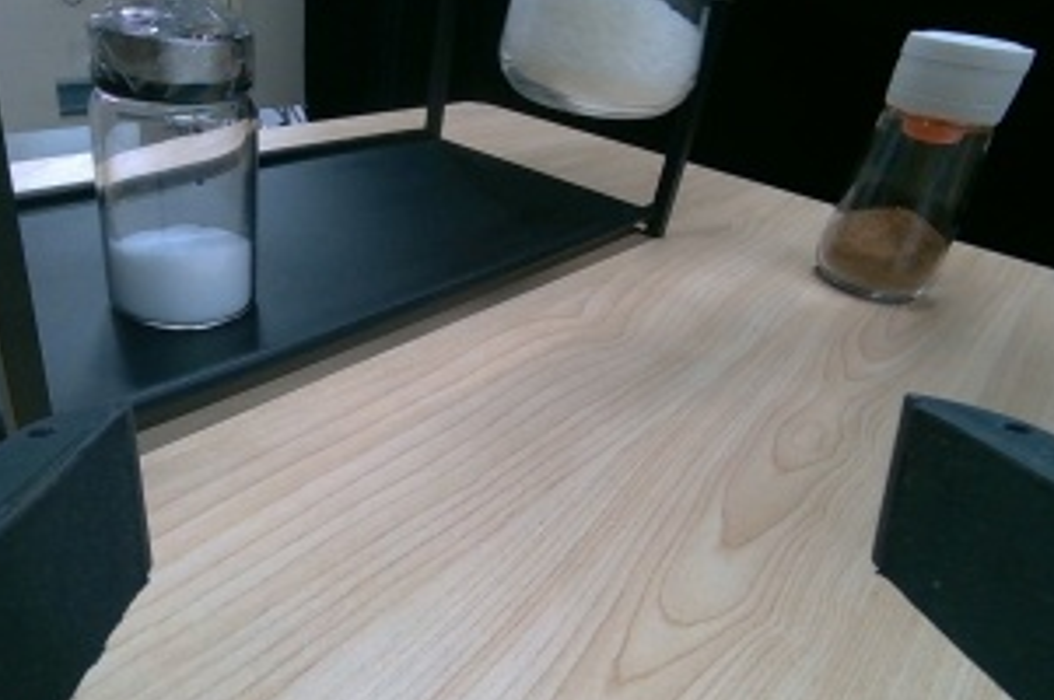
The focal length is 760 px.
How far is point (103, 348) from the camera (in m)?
0.277
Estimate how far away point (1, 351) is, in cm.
18.8
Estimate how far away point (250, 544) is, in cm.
21.4
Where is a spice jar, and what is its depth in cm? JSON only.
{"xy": [922, 162], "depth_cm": 39.1}
